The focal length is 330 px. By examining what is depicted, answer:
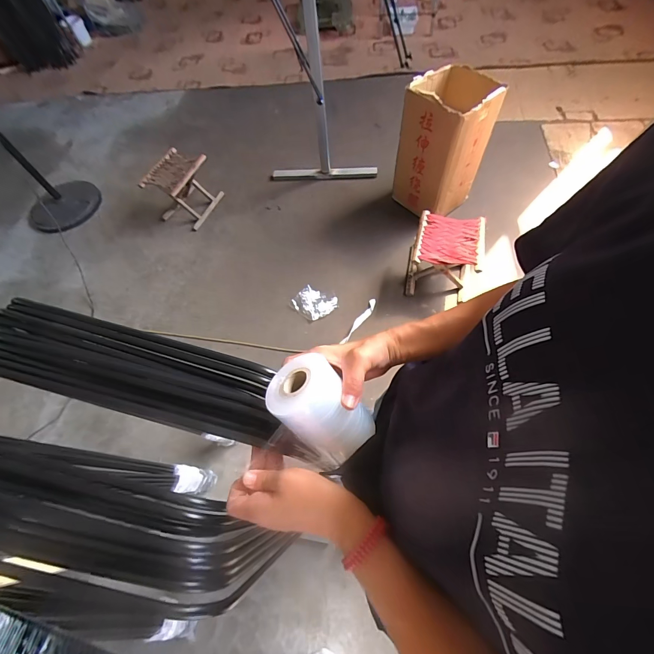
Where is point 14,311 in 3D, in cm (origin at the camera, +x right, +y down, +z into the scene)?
(-42.2, -2.1, 44.8)

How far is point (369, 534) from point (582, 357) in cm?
20.8

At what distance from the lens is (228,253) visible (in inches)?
67.19

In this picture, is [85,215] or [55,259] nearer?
[55,259]

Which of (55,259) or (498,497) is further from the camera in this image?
(55,259)

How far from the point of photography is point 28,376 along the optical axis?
399mm

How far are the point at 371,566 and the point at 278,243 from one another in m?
1.64

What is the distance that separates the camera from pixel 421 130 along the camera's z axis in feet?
4.50

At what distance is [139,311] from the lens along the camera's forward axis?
5.201 feet

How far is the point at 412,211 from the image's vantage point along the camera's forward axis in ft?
5.58

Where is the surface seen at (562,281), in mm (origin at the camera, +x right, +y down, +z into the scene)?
(128, -25, 181)

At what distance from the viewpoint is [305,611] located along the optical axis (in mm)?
1038

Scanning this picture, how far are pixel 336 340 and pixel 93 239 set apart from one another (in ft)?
4.84

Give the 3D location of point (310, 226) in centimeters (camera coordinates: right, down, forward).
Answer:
(-9.1, -54.3, 178.5)

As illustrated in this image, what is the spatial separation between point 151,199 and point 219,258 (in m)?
0.58

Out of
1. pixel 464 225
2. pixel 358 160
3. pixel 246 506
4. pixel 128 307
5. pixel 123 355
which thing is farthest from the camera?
pixel 358 160

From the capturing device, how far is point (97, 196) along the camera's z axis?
2.03 meters

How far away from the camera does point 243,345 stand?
1.46 metres

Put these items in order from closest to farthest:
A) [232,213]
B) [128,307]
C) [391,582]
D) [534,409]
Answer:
1. [534,409]
2. [391,582]
3. [128,307]
4. [232,213]

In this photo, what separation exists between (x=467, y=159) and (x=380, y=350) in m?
1.46

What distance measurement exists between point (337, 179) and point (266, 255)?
64.6 centimetres

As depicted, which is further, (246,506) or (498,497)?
(246,506)

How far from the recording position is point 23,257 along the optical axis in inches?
71.06
